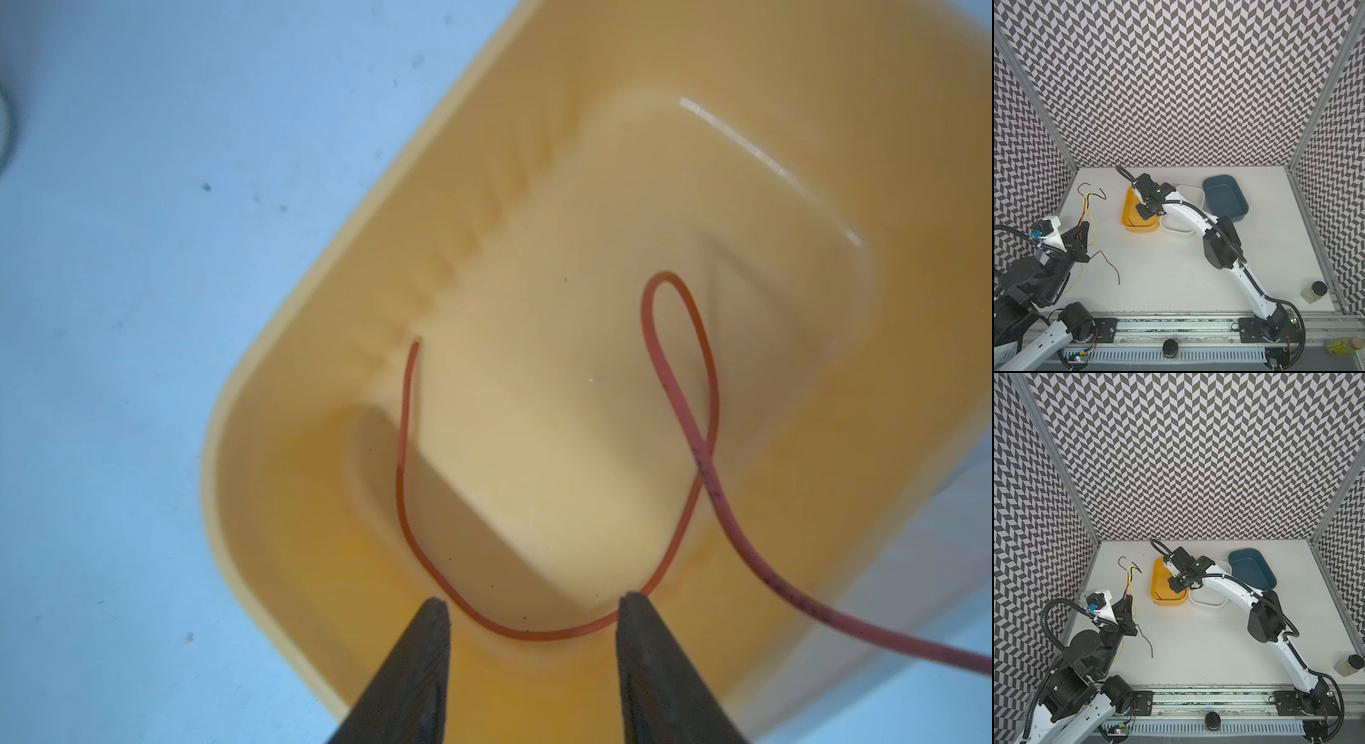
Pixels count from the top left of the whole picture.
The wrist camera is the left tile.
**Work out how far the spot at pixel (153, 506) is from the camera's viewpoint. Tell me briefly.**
210 millimeters.

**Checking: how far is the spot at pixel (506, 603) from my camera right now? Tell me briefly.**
I'd say 174 millimeters.

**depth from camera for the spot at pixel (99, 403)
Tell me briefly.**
About 220 millimeters from the camera.

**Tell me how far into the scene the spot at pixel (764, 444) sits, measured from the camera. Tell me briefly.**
162 millimeters, roughly.

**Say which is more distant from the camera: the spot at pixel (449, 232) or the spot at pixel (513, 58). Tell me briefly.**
My answer is the spot at pixel (449, 232).

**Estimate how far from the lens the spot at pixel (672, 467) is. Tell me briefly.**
Maybe 168 millimeters.

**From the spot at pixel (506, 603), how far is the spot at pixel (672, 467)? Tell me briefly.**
Estimated: 88 millimeters.

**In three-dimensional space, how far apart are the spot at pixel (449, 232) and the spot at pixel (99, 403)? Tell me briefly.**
The distance is about 204 millimeters.

